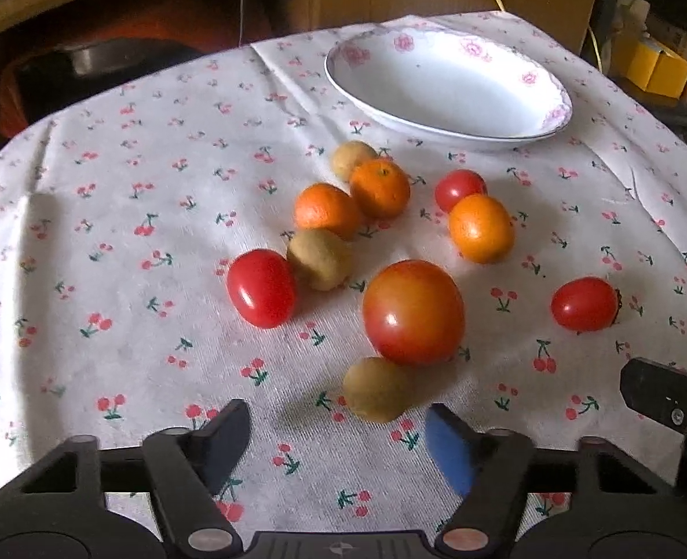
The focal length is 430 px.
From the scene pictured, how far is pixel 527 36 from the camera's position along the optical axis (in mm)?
416

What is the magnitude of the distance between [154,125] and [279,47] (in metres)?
0.152

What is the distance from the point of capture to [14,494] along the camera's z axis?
0.057m

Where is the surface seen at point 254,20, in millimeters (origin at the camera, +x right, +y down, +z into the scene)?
(-118, -350, 499)

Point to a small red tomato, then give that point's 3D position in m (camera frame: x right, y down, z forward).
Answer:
(460,189), at (0.061, -0.048, 0.220)

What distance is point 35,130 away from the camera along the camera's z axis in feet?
0.986

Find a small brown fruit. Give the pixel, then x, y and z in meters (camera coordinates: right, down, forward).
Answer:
(377, 388), at (0.013, 0.040, 0.154)

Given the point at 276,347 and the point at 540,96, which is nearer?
the point at 276,347

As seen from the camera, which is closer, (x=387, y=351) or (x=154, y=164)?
(x=387, y=351)

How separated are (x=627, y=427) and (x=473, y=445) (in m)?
0.120

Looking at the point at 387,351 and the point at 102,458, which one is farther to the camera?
the point at 387,351

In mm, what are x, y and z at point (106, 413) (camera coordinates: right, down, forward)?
(-103, 56, 161)

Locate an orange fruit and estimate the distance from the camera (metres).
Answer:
[481, 227], 0.198 metres

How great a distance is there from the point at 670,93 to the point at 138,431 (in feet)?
4.035

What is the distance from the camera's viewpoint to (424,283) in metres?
0.160

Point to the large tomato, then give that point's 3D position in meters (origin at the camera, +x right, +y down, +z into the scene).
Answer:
(413,311), at (0.026, 0.012, 0.156)

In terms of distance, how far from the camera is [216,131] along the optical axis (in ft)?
0.929

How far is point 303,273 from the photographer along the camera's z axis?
19.0 centimetres

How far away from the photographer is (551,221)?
237 mm

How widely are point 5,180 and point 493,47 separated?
417 millimetres

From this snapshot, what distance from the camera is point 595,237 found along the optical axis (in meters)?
0.230
